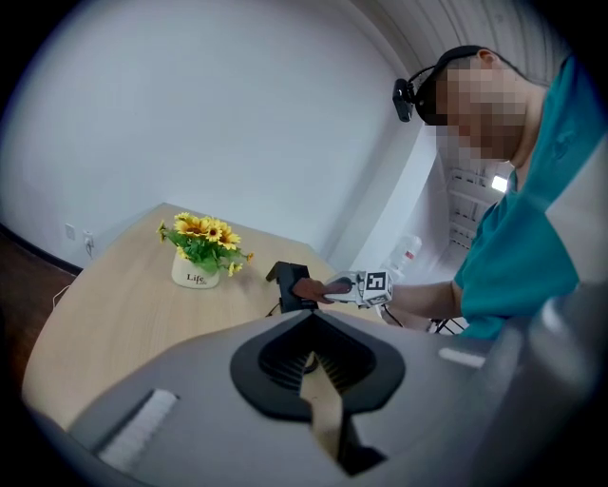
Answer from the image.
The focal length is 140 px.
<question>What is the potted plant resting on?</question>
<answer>The potted plant is on the wooden table.</answer>
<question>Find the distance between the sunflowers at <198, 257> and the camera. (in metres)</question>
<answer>Approximately 0.254 meters.</answer>
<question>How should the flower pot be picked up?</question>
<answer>Gently by the pot, keeping it upright</answer>
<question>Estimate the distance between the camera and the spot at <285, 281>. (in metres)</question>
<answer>Approximately 0.404 meters.</answer>
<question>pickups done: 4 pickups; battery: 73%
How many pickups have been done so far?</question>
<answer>4 pickups</answer>
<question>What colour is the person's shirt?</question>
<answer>The shirt is mostly teal, with a white part.</answer>
